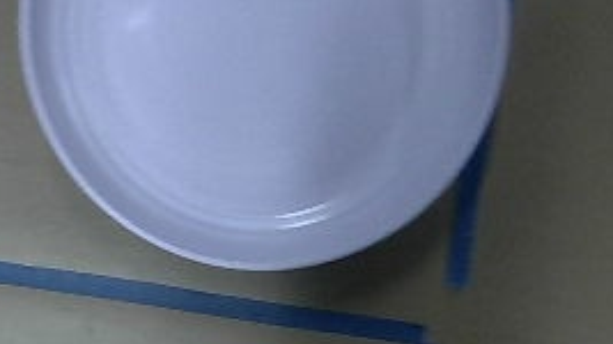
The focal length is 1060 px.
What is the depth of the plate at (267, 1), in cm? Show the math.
Actual size ≈ 20.6 cm
Edges: (19, 21), (508, 21)
Apparent size = 508 - 19 = 489 px
Depth = focal length × actual size / apparent size = 1060 × 20.6 / 489 = 44.7 cm
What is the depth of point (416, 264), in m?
0.475
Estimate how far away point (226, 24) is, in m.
0.459
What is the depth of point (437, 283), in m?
0.476
